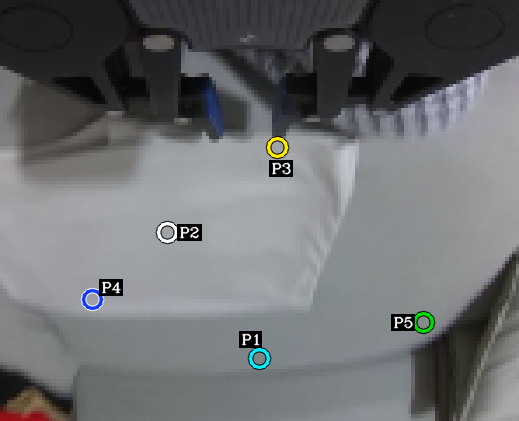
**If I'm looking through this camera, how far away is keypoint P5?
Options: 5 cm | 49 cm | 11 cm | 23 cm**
49 cm

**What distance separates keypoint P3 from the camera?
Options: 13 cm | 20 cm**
20 cm

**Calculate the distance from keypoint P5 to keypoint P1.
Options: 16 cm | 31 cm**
31 cm

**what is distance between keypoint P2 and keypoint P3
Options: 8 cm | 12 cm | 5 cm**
12 cm

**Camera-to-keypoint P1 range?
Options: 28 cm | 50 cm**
50 cm

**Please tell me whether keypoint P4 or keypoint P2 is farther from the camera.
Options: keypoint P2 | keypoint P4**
keypoint P4

